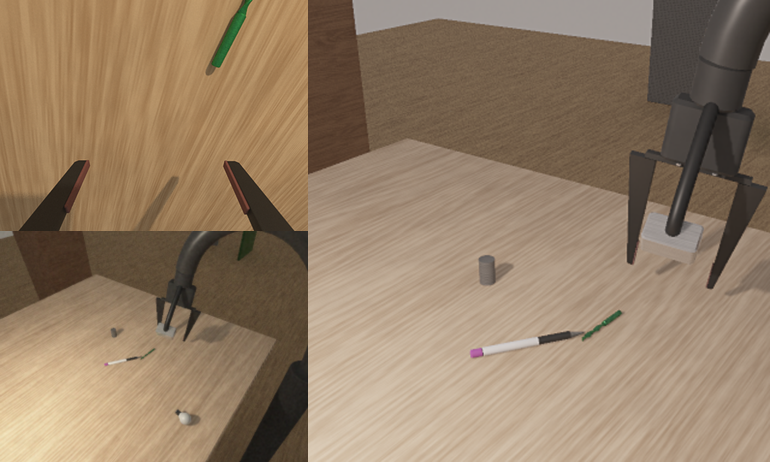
**The surface at column 260, row 135 and the surface at column 24, row 93: which is further from the camera?**
surface at column 260, row 135

**Which is closest to the camera between the surface at column 103, row 40 and the surface at column 92, row 132?**
surface at column 103, row 40

**how far away is the surface at column 76, row 75 from the surface at column 148, row 160
(in centimeters) Roughly is fine. Leave out the unit.**
8

**In this picture, how far from the camera is the surface at column 144, row 21? (in centimeters) Roughly is fine. Leave out the unit.**
9

**How far away from the viewer does the surface at column 76, row 75 sit? (in centimeters) Roughly is fine. Leave out the unit.**
10

**Estimate the real-world distance between the surface at column 260, row 135 and the surface at column 24, row 93. (in centimeters) Roughly is fine. Leave out the unit.**
16

**Please tell me the depth of the surface at column 148, row 160 as seen from the camera. (in centimeters) Roughly is fine. Leave out the unit.**
14

